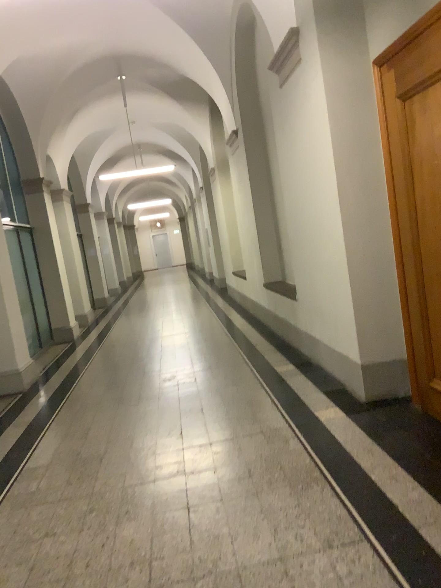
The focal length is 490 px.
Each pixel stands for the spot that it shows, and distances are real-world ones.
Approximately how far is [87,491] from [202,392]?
177cm

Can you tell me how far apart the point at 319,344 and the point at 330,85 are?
7.75 feet

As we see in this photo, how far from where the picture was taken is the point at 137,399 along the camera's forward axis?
4.82 metres

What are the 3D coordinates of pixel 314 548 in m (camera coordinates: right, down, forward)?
(0.44, 1.20, 2.24)

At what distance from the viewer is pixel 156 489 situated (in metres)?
3.02

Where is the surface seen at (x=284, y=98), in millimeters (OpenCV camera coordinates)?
(620, -1790, 4645)

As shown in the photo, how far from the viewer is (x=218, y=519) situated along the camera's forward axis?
2590mm

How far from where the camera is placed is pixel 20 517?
9.65 ft

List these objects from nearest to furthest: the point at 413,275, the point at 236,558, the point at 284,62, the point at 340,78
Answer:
the point at 236,558, the point at 413,275, the point at 340,78, the point at 284,62

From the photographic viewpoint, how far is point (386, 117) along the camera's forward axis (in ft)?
10.9

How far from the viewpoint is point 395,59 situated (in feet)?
10.3

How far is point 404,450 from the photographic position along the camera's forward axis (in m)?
3.04

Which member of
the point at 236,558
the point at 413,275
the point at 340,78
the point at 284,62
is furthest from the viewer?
the point at 284,62

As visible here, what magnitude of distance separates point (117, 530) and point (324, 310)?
263cm

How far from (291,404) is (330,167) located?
6.34 feet

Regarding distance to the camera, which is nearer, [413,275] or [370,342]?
[413,275]

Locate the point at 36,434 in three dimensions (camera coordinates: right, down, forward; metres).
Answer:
(-1.63, 1.31, 4.38)

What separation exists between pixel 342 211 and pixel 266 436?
70.7 inches

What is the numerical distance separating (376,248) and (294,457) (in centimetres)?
170

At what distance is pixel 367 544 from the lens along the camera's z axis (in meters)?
2.21

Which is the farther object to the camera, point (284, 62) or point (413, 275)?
point (284, 62)

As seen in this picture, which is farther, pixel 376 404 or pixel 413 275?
pixel 376 404

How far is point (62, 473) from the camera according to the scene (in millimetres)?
3465
